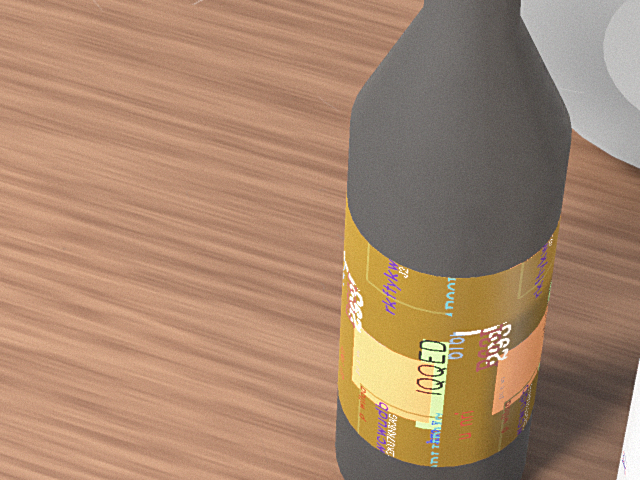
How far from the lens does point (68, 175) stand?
109.7 cm

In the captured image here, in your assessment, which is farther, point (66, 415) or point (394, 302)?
point (66, 415)

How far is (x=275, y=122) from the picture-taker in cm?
112.1

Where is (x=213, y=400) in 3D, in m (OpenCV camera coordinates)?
(-0.043, 0.065, 1.019)

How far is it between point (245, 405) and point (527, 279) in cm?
17.7

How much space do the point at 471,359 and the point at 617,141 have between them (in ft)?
0.74

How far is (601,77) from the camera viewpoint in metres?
1.14

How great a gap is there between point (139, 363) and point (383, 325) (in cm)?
16.3

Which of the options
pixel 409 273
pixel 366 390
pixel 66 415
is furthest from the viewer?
pixel 66 415

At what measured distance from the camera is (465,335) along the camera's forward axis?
0.89 m

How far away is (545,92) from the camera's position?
0.84 metres

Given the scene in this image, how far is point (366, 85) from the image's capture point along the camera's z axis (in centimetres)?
86.4

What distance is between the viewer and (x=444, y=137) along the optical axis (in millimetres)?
830

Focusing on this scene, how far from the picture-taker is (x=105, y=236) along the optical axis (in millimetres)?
1075

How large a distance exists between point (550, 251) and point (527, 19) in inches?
10.87

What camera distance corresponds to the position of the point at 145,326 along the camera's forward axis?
1043mm

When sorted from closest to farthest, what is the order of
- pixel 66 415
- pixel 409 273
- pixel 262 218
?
pixel 409 273 → pixel 66 415 → pixel 262 218

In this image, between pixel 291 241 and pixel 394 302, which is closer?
pixel 394 302

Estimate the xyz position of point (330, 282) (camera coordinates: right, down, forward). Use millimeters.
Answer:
(4, 18, 1061)

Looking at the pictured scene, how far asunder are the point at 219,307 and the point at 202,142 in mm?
94

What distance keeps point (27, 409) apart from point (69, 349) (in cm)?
3.4

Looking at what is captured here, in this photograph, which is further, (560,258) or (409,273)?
(560,258)

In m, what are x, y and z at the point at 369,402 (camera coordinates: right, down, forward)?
(0.018, 0.060, 0.939)
